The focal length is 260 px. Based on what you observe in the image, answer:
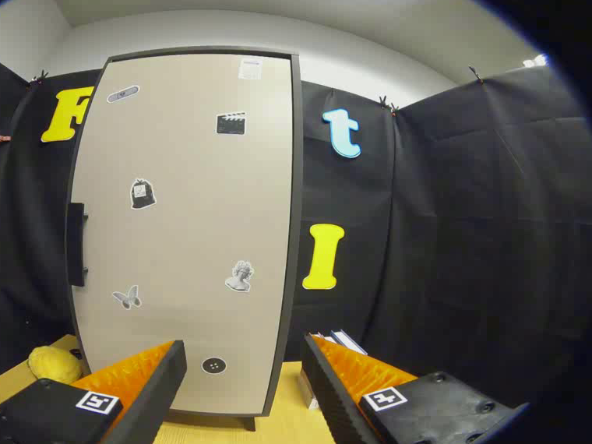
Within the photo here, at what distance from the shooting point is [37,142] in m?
0.53

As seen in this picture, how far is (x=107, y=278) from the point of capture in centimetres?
25.6

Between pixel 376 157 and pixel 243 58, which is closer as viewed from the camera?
pixel 243 58

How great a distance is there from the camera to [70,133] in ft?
2.00

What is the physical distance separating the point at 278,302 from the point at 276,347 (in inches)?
3.48

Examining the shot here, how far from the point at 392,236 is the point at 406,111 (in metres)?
0.65

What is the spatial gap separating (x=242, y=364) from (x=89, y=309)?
252 mm

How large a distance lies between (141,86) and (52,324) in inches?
43.37

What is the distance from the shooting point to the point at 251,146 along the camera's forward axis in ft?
1.08

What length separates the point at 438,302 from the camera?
708mm

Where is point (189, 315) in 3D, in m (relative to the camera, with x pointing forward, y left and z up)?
(0.295, 0.140, -0.146)

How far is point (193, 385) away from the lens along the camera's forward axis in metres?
0.29

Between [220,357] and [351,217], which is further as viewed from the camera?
[351,217]

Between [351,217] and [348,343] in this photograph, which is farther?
[351,217]

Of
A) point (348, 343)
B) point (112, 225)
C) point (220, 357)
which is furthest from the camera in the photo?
point (348, 343)

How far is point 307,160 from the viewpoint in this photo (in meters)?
0.94

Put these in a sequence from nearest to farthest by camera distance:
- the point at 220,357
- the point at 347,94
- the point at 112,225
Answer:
1. the point at 112,225
2. the point at 220,357
3. the point at 347,94

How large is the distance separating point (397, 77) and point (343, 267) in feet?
4.32

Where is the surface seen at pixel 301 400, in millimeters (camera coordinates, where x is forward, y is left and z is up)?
(497, -49, -526)

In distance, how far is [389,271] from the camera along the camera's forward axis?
962 mm

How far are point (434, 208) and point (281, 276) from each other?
0.73m

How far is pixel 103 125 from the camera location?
252 millimetres

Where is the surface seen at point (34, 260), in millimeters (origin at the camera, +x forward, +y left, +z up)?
(542, 986, -168)
